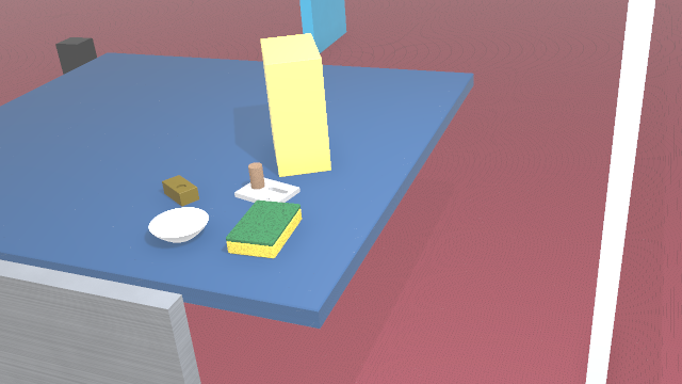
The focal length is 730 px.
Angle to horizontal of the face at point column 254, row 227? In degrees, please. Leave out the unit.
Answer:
0
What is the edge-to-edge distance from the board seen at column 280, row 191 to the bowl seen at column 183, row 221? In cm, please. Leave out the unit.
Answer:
8.3
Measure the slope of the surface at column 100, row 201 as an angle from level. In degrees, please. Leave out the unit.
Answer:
0
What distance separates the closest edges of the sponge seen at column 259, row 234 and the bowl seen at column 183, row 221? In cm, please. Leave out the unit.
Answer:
4.8
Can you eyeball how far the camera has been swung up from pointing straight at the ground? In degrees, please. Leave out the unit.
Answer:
62
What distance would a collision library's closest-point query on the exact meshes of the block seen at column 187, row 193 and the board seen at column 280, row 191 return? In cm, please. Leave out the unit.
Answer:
5.7
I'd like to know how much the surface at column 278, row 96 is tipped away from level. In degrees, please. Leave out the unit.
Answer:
90
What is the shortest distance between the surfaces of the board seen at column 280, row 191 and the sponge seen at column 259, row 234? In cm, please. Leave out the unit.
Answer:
2.1
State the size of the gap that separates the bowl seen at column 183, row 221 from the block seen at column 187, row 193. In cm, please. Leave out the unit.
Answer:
4.5
